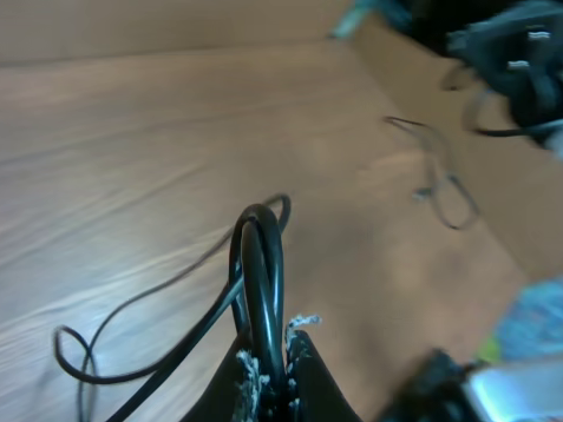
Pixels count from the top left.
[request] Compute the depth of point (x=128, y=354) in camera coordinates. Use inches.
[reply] About 18.5in.
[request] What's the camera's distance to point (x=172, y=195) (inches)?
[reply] I'd estimate 23.8in.
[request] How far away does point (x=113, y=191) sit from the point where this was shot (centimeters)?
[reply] Somewhere near 56.1cm.
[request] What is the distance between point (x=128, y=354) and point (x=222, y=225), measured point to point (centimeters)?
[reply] It's about 23.2cm.
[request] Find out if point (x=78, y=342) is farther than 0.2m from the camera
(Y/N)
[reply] Y.
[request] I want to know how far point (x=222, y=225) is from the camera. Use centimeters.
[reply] The depth is 61.7cm.
